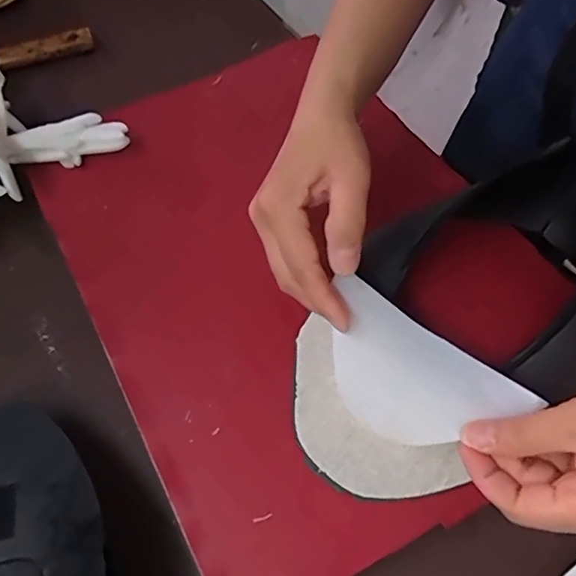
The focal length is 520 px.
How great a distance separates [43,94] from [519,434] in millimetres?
688

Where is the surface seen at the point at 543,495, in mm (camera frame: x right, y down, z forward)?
(117, 96, 244)

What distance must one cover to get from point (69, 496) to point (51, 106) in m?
0.595

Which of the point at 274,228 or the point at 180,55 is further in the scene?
the point at 180,55

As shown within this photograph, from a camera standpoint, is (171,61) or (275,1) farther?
(171,61)

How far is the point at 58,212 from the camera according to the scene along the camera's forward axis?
0.401 metres

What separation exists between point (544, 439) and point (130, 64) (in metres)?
0.757

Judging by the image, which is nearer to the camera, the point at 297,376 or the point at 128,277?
the point at 297,376

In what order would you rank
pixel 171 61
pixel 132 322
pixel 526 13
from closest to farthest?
pixel 132 322, pixel 526 13, pixel 171 61

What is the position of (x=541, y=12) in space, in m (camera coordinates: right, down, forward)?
(0.204, -0.222, 0.441)

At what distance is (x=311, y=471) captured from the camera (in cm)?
29.9

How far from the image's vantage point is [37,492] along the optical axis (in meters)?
0.288

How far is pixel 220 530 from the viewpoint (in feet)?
0.927

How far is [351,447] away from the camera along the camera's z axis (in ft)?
0.990

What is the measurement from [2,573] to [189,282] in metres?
0.212

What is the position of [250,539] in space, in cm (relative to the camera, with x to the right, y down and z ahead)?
(-2.1, 13.9, 28.1)

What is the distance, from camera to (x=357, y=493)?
0.290 metres

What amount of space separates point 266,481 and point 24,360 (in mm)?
204

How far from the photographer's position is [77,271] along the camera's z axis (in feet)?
1.245

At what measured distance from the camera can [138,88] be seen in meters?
0.803

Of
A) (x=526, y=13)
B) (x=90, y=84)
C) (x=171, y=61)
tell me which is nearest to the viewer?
(x=526, y=13)

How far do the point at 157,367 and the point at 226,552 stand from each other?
0.123 metres

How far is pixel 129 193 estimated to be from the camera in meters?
0.419
